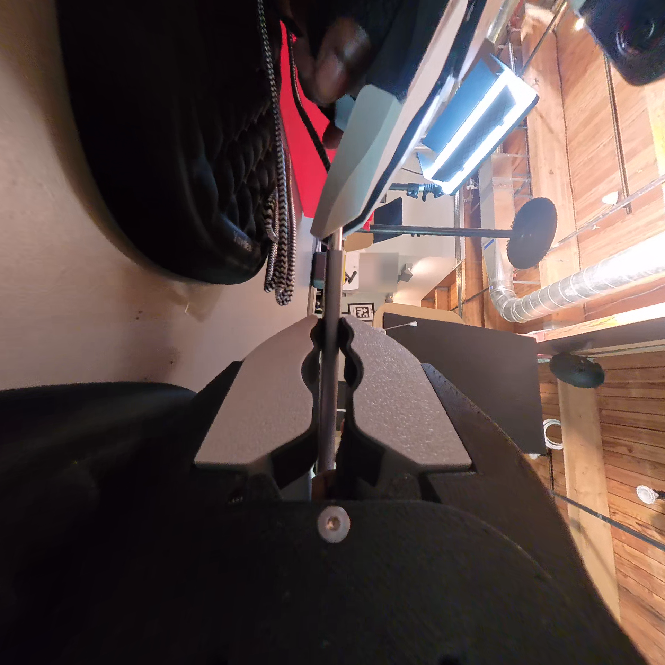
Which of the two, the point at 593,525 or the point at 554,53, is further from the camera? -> The point at 554,53
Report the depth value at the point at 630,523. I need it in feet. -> 8.1 ft
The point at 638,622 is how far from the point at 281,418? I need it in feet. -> 13.9 ft
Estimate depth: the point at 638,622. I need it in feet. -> 7.8 ft
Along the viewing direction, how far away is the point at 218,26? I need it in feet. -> 0.3 ft
